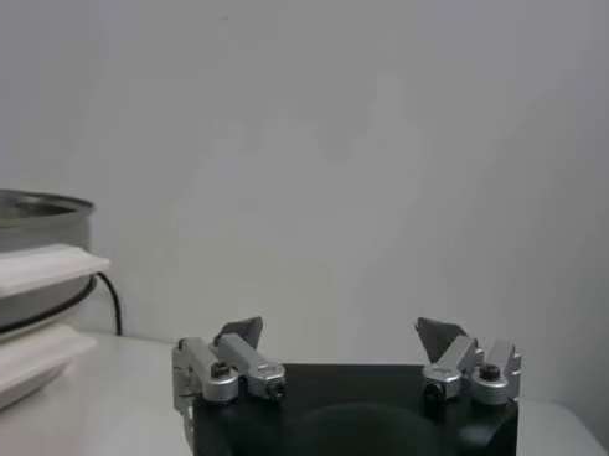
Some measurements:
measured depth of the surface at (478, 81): 46.4 centimeters
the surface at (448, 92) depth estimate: 47.4 centimeters
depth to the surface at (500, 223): 47.9 centimeters
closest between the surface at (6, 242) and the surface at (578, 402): The surface at (6, 242)
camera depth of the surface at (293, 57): 51.8 centimeters
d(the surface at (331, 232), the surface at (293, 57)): 22.5 centimeters
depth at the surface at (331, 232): 52.9 centimeters
